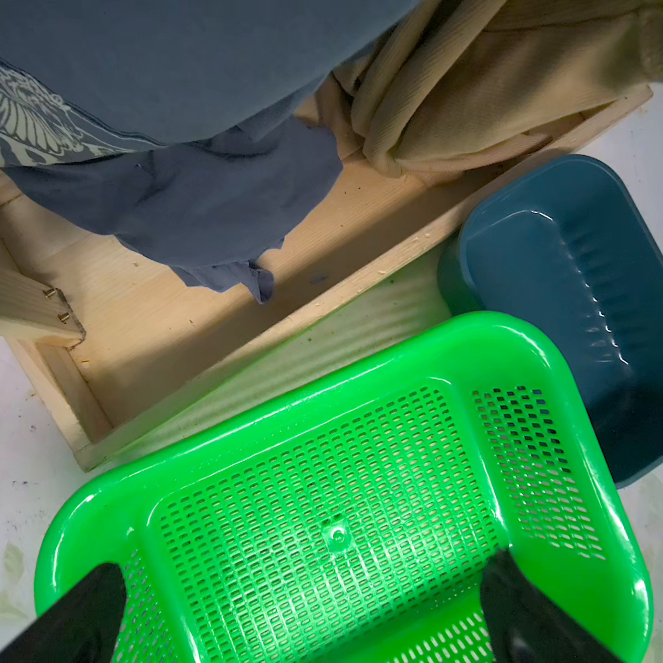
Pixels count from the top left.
Query: If the tan cloth near column 479, row 70 were dragged vertically to the bottom of the photo, would the bottom-left quarter contain it?
Result: no
Query: Turn this picture through a full turn: is the tan cloth near column 479, row 70 then on the right or left of it?
Result: right
